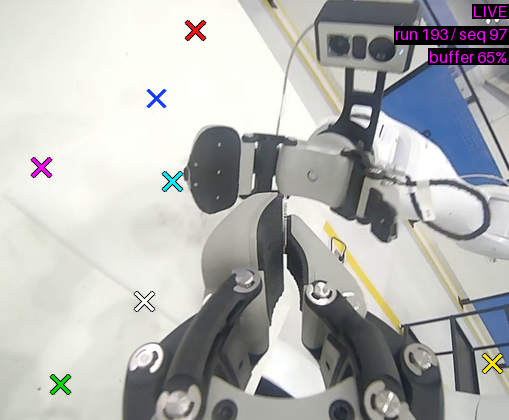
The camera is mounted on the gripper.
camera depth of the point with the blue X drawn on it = 35.7 cm
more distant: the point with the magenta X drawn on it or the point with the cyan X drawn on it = The point with the cyan X drawn on it
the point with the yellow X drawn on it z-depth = 334.1 cm
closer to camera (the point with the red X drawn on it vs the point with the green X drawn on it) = The point with the green X drawn on it
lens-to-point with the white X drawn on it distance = 26.0 cm
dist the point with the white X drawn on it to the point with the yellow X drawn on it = 506.0 cm
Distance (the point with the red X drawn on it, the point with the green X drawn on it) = 49.6 cm
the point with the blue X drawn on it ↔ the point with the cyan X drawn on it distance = 11.2 cm
